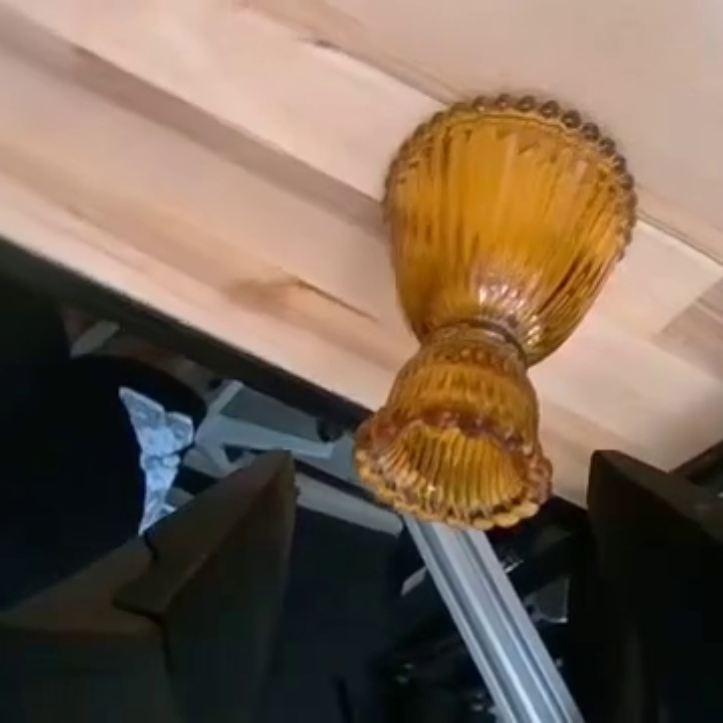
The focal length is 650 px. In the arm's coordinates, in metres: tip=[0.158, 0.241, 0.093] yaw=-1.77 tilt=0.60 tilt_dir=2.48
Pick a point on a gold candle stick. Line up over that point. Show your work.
Gold candle stick: pixel (511, 183)
Spot straight below the gripper: (533, 198)
Offset right in the image ≈ -0.006 m
Offset up in the image ≈ 0.001 m
Image right, in the arm's axes = (cos(yaw), sin(yaw)) = (cos(-1.77), sin(-1.77)) = (-0.198, -0.980)
Image up, in the arm's axes = (-sin(yaw), cos(yaw)) = (0.980, -0.198)
Move = offset right × image right + offset up × image up = -0.006 × (-0.198, -0.980) + 0.001 × (0.980, -0.198) = (0.002, 0.006) m
Target = tip + move = (0.158, 0.241) + (0.002, 0.006) = (0.160, 0.247) m
Distance to move = √(0.002² + 0.006²) = 0.006 m
Lined up to begin with (within 0.02 m)? 0.006 < 0.02, so yes
